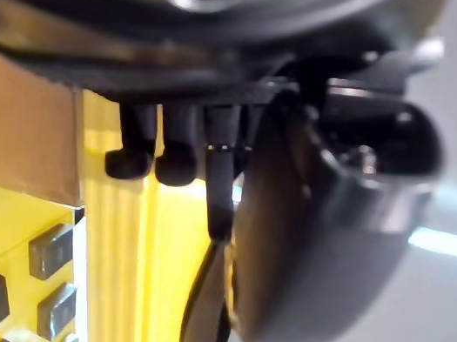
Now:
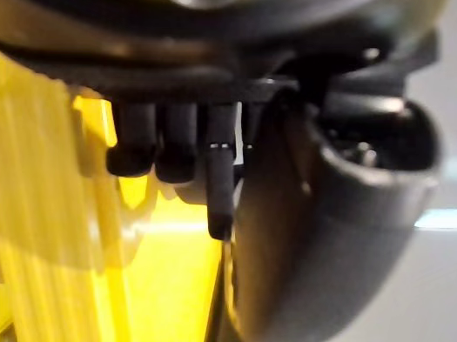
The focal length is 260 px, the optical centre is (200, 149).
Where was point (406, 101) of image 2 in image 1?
on the gripper
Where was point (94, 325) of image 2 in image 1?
[133, 222]
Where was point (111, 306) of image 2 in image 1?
[145, 214]
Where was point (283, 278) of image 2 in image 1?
on the gripper
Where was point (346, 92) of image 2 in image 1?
moved
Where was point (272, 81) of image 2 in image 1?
on the gripper
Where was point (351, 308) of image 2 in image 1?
on the gripper
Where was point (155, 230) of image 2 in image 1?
hidden
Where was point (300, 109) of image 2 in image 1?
on the gripper
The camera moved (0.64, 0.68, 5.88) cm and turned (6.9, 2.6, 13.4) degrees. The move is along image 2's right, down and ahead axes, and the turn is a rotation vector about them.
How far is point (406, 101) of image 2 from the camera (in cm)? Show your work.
Match in image 1: it moves with the camera, so can't triangulate
Depth by eye ≈ 5.2 cm
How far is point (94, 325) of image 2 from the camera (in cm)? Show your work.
Match in image 1: (133, 222)
Lens distortion: small
Without the rotation = (133, 222) rotated by (-6.9, -2.6, -13.4) degrees = (141, 274)
Shift in y = 274 − 325 = -51 px
Pixels from centre = 274 − 149 = 125 px
Depth = (focal length × move down − pixels from centre × move ahead) / shift = (260 × 0.68 − 125 × 5.88) / (-51) = (176.8 − 735) / (-51) = -558.2 / (-51) = 10.9 cm
